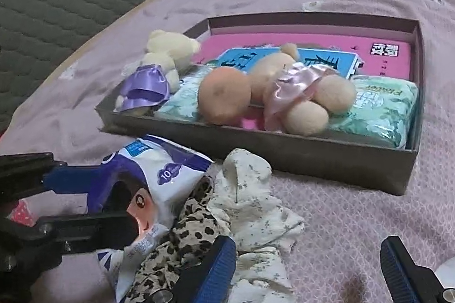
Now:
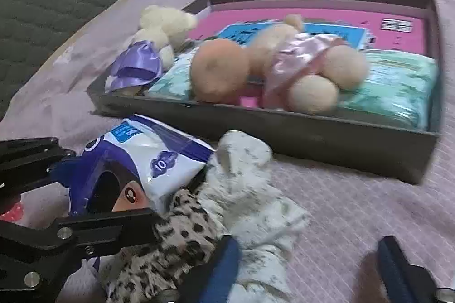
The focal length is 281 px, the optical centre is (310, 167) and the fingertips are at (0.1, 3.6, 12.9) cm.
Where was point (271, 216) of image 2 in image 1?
[272, 221]
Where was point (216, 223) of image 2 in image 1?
[224, 227]
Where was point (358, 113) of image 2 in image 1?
[346, 134]
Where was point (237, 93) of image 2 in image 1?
[240, 115]
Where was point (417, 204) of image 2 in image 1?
[399, 212]
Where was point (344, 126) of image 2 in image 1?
[334, 145]
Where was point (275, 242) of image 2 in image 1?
[276, 244]
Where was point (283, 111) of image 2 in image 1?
[281, 133]
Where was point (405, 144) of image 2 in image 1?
[387, 160]
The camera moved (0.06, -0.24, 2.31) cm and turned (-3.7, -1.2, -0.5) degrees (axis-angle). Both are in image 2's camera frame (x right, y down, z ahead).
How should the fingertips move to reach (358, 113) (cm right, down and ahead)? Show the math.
Match in image 1: (346, 134)
Lens distortion: small
Without the rotation = (346, 134) rotated by (3.7, 1.2, 0.5) degrees = (353, 116)
Disparity in x = 353 - 358 = -5 px, too small to triangulate
Depth by eye ≈ 13.5 cm
Right of the camera = (x - centre x) * depth / focal length = (358 - 310) * 13.5 / 281 = 2.3 cm
Down from the camera = (y - centre y) * depth / focal length = (113 - 167) * 13.5 / 281 = -2.6 cm
From the fingertips = (right, down, depth) - fingertips = (2.3, -2.6, 13.5) - (0.1, 3.6, 12.9) = (2.2, -6.2, 0.6) cm
If I closed now, would that point be between the fingertips? no
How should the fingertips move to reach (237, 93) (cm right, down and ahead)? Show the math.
Match in image 1: (240, 115)
Lens distortion: small
Without the rotation = (240, 115) rotated by (3.7, 1.2, 0.5) degrees = (246, 96)
Disparity in x = 246 - 237 = 9 px, too small to triangulate
Depth by eye ≈ 15.8 cm
Right of the camera ≈ -4.3 cm
Down from the camera ≈ -4.4 cm
From the fingertips = (right, down, depth) - fingertips = (-4.3, -4.4, 15.8) - (0.1, 3.6, 12.9) = (-4.4, -8.0, 2.9) cm
If I closed now, would that point be between the fingertips? no
